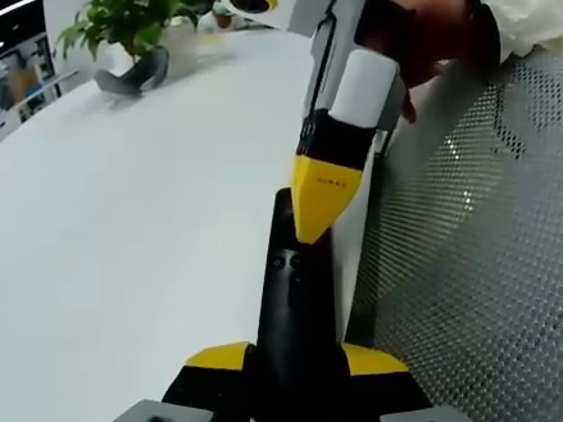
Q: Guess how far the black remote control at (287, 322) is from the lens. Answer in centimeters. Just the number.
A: 11.4
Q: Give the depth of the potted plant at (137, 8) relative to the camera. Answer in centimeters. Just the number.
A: 39.0
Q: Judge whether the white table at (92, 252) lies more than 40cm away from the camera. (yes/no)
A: no
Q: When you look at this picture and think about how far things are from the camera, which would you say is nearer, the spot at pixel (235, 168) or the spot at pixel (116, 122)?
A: spot at pixel (235, 168)
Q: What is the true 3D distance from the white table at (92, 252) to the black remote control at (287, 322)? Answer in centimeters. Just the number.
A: 16.6
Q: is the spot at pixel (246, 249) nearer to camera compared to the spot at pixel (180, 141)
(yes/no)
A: yes
